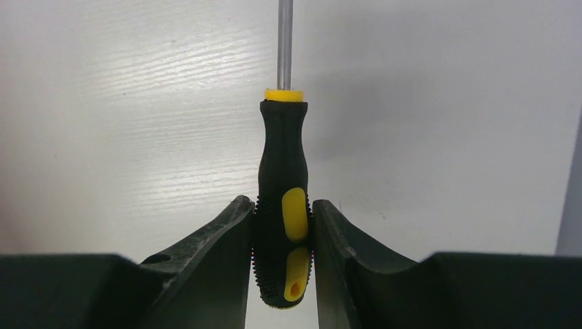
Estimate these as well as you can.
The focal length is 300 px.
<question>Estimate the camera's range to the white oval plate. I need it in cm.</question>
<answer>There isn't a white oval plate in this view.</answer>
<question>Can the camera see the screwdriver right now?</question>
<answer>Yes.</answer>
